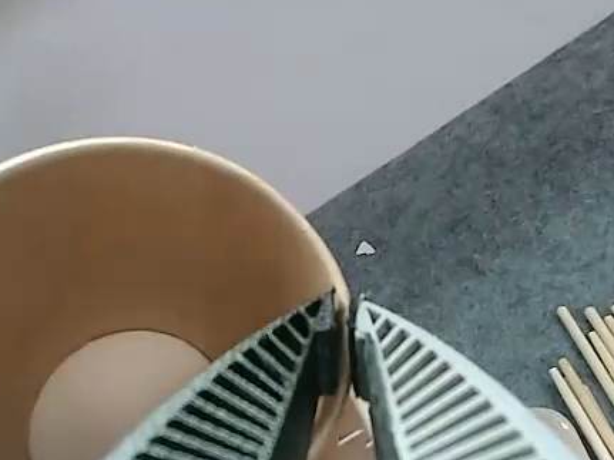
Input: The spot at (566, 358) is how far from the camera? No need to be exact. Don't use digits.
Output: thirty-one centimetres
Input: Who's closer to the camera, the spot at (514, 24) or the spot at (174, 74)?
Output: the spot at (174, 74)
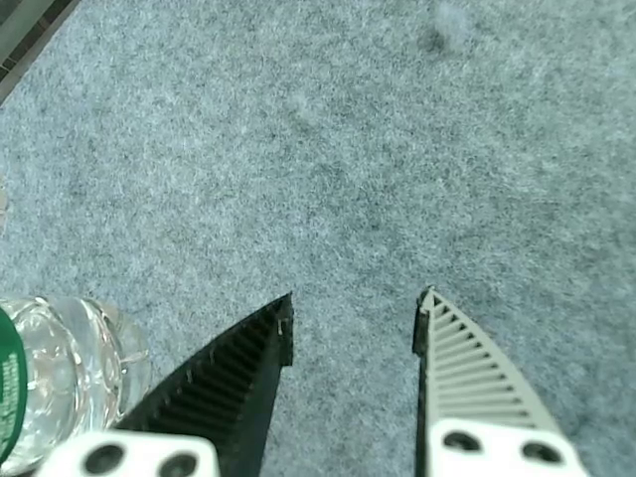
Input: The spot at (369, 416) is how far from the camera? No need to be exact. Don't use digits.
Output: sixteen centimetres
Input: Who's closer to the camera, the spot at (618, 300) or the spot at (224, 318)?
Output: the spot at (618, 300)
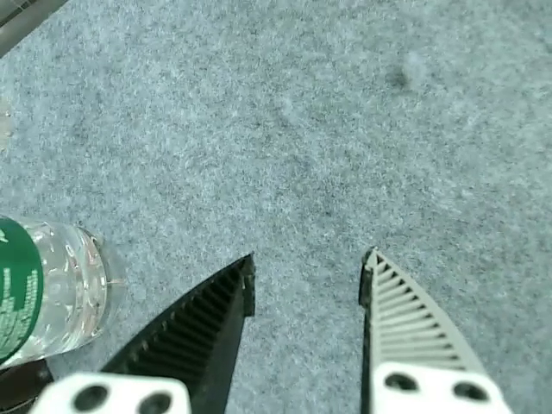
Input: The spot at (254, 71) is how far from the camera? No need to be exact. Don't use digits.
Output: twenty-one centimetres
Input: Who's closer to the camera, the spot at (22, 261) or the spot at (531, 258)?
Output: the spot at (22, 261)
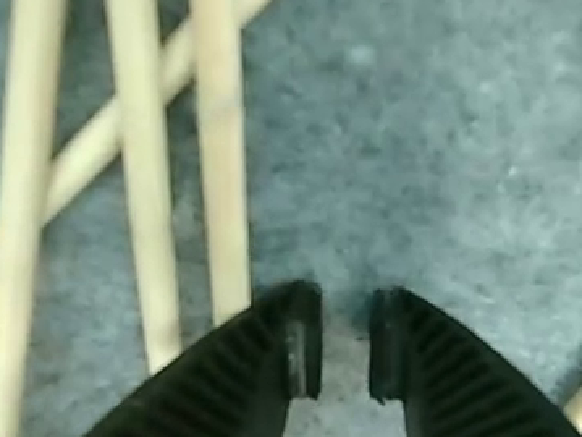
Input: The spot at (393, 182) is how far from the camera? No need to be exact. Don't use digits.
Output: twelve centimetres
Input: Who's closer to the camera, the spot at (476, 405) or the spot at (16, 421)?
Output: the spot at (476, 405)
